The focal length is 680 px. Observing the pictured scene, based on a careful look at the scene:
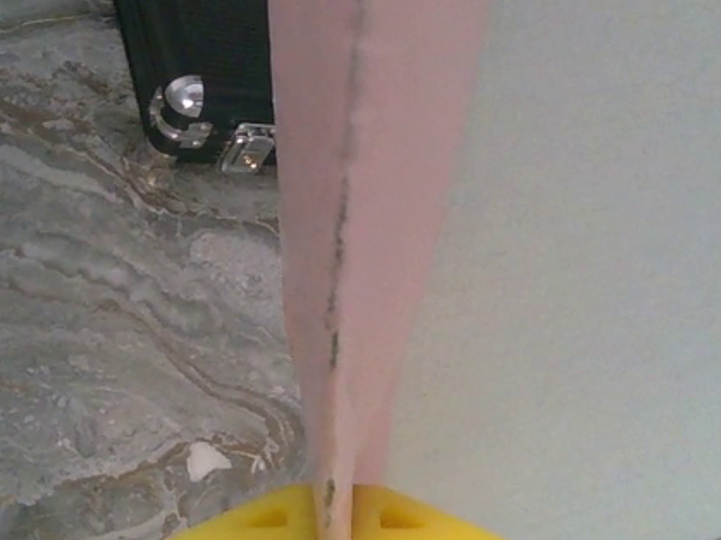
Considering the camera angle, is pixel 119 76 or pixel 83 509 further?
pixel 119 76

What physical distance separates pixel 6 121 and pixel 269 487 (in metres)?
0.240

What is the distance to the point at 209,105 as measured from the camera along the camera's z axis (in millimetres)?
353

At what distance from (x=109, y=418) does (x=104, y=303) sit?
6.0cm

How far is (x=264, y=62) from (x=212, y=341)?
16.0 centimetres

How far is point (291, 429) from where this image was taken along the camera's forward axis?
353 mm

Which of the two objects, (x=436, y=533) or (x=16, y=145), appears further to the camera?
(x=16, y=145)

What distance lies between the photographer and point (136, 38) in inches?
15.18

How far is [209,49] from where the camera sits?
0.364 m

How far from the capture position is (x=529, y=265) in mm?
93

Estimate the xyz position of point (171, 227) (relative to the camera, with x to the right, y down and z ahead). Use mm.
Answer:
(-107, -24, 375)

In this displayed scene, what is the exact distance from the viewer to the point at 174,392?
0.329m

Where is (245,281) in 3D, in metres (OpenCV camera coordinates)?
(-0.066, 0.006, 0.383)

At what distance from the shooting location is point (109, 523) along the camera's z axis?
0.285m

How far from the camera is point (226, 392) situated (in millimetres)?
343

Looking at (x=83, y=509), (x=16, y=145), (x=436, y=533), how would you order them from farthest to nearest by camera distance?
(x=16, y=145) > (x=83, y=509) > (x=436, y=533)

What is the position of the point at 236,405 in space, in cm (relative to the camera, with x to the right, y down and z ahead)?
(-6.4, 6.9, 34.3)

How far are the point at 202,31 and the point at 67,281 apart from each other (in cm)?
15.5

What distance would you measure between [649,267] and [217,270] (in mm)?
302

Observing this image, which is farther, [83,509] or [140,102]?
[140,102]

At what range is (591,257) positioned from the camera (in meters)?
0.096

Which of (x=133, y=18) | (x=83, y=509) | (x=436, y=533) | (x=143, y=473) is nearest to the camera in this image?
(x=436, y=533)

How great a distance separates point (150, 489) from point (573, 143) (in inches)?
10.75
